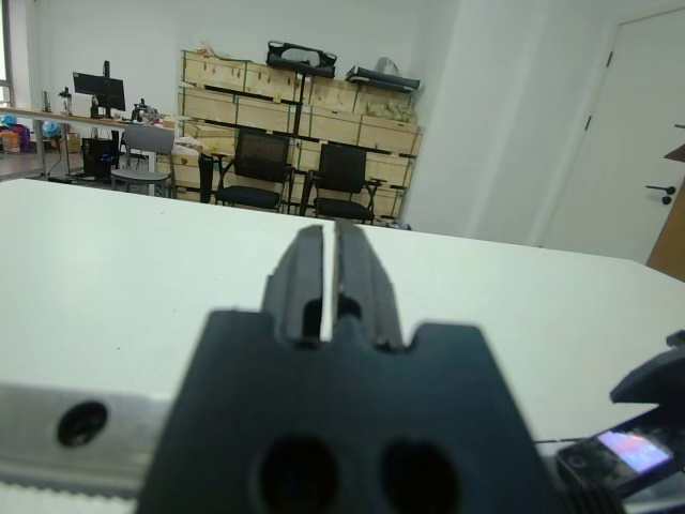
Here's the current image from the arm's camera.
<question>Which object, the white counter seen at (127, 258) or pixel (462, 211), has more distance to the camera? Don't guess: give "missing" if it isn't shown.</question>
<answer>pixel (462, 211)</answer>
<question>So how far away from us is the white door in this picture? Give it in metres. Leave out the unit. Don't guess: give "missing" if it isn't shown.</question>
<answer>1.76</answer>
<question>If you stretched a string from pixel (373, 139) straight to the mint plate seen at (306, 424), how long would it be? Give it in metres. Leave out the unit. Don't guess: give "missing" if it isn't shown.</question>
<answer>missing</answer>
<question>Please compute the straight-line distance between pixel (219, 134) and pixel (223, 86). Give it in metres. Leave out the unit.</question>
<answer>0.40</answer>
